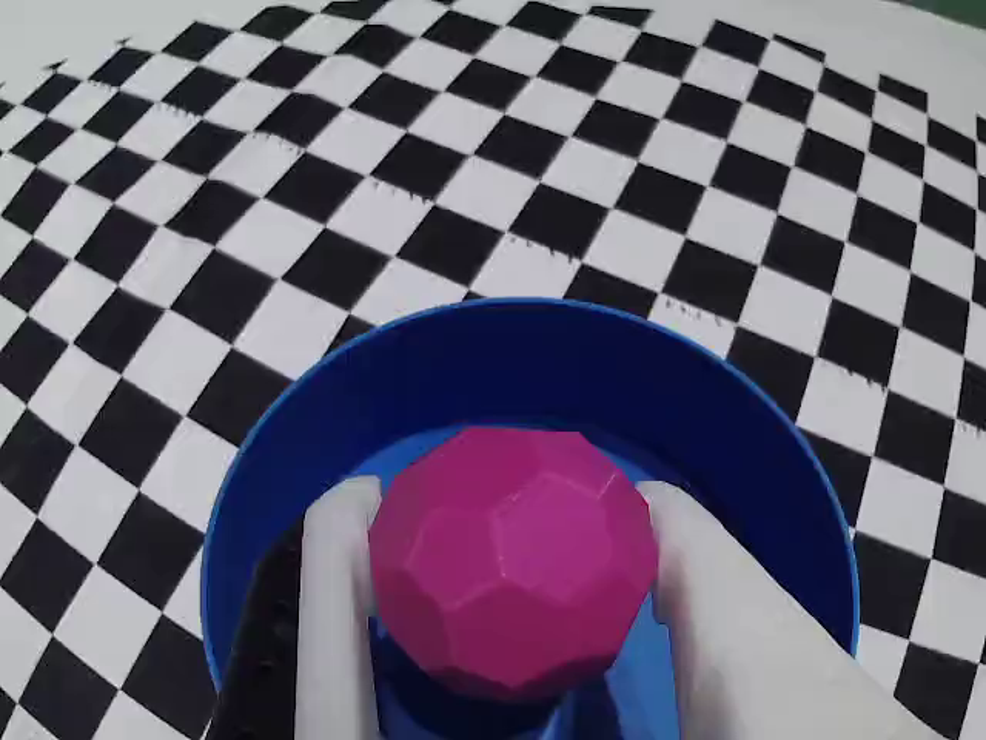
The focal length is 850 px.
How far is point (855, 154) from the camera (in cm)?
23.2
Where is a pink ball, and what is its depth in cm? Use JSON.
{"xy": [515, 551], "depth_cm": 9.1}
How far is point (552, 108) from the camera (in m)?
0.227
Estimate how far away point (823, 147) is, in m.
0.232
